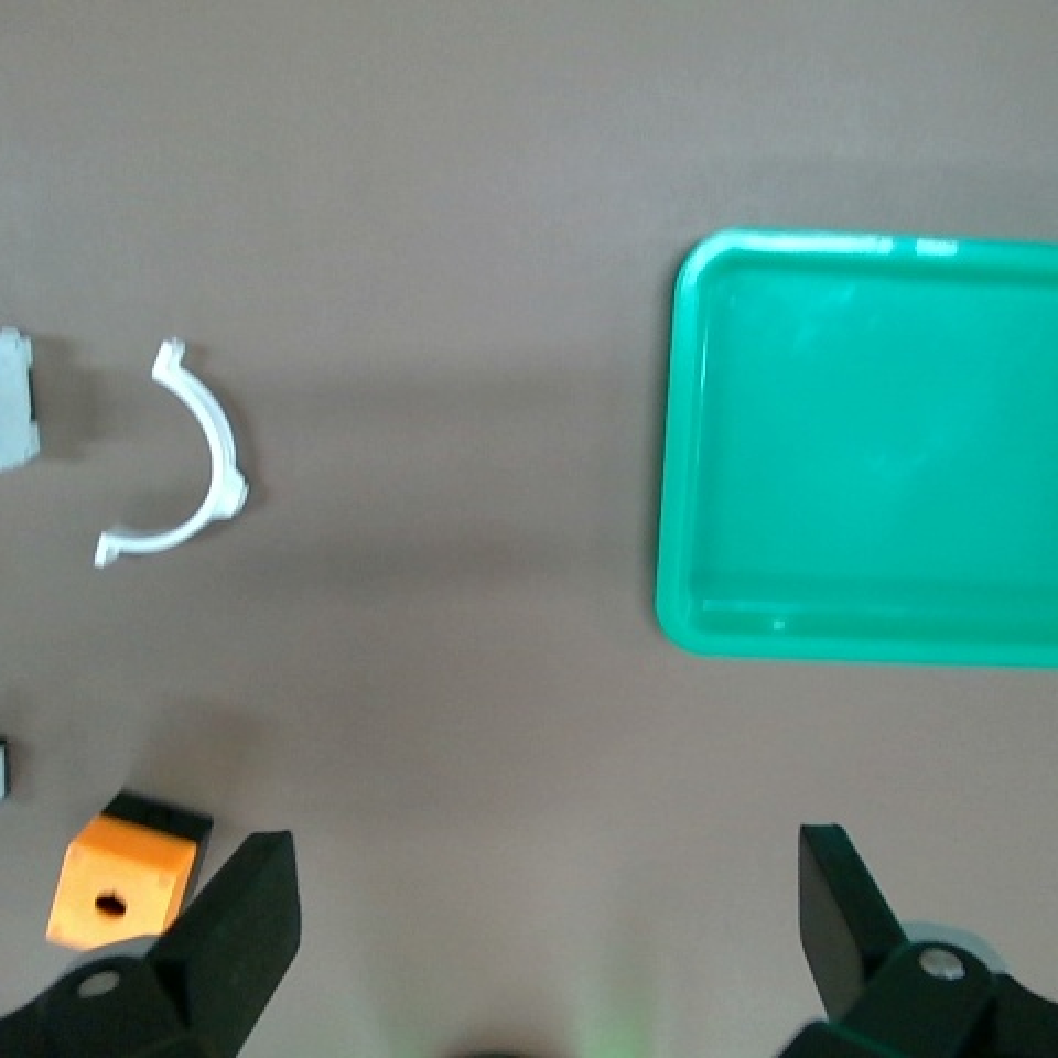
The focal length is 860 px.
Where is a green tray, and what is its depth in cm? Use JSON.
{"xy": [935, 457], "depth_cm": 54.8}
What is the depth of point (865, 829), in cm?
62.6
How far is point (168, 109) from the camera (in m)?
0.488
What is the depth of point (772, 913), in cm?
64.7
